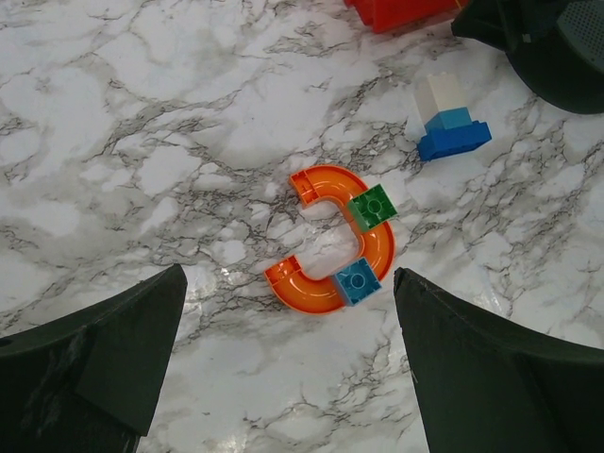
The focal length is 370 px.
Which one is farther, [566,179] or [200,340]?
[566,179]

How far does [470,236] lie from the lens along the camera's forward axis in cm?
38.1

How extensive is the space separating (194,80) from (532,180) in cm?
37.4

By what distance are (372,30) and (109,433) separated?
429 millimetres

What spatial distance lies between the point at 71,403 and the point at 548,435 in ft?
0.30

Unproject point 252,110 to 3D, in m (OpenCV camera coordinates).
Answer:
(-0.051, -0.118, 0.364)

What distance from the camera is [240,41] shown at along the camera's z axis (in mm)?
374

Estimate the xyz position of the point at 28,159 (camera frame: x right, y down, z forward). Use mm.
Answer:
(-243, -63, 322)

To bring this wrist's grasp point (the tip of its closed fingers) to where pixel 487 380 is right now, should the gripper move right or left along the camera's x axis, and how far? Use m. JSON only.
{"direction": "right", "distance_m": 0.044}

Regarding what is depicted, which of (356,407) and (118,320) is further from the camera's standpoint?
(356,407)

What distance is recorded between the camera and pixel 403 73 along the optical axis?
1.313 feet

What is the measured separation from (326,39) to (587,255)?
369 mm

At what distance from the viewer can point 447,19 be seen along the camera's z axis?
422mm

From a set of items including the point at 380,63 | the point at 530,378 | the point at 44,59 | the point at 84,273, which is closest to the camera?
the point at 530,378

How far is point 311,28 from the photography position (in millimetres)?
390

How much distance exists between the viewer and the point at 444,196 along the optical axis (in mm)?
384

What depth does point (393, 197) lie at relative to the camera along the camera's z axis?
374mm

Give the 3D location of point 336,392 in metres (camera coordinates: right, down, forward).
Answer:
(0.029, 0.146, 0.333)

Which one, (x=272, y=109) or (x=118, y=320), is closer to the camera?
(x=118, y=320)

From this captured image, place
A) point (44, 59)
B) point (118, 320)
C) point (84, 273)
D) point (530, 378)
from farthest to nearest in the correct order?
point (44, 59) > point (84, 273) > point (118, 320) > point (530, 378)

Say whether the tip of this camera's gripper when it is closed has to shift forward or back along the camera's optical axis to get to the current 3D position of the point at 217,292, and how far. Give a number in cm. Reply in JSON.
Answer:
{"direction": "forward", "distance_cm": 18.1}

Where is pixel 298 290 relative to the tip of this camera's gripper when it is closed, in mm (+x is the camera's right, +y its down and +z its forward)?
(1, 34, 179)

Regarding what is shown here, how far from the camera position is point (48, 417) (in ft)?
0.24

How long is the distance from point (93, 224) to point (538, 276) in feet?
1.44

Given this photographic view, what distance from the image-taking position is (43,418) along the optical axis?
0.07 m

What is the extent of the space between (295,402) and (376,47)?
14.53 inches

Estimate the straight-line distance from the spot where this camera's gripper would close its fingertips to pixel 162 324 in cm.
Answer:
5.0
